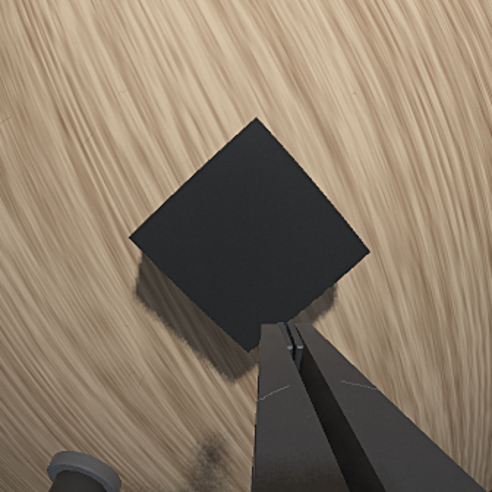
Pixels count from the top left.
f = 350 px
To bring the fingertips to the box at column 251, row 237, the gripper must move 0.0 inches left, 0.3 inches up and 4.0 inches forward.
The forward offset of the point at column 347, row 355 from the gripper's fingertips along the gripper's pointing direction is 6.2 inches.
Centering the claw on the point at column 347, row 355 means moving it 3.7 inches right and 4.5 inches down.
